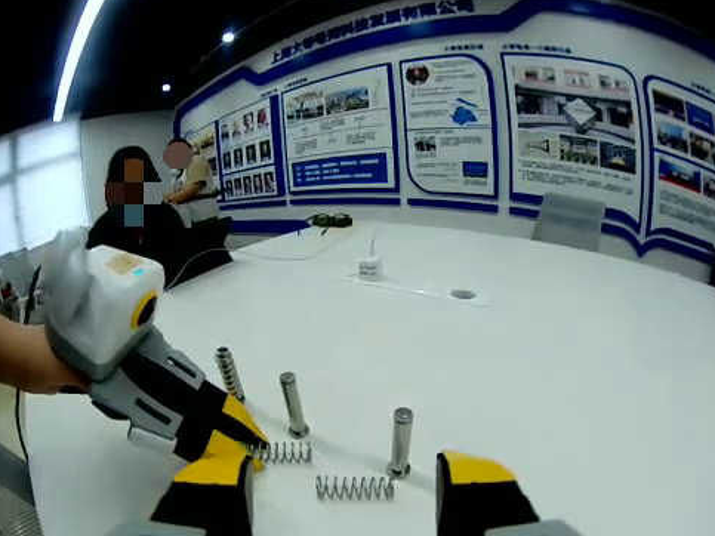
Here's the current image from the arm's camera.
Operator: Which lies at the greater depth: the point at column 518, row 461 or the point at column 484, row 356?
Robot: the point at column 484, row 356
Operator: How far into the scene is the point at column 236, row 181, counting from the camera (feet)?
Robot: 11.3 feet
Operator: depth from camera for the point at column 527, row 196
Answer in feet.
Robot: 6.0 feet
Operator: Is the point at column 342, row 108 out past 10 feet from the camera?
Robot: no
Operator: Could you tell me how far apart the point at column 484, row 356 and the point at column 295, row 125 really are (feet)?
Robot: 9.6 feet
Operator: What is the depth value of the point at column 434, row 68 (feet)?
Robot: 6.2 feet
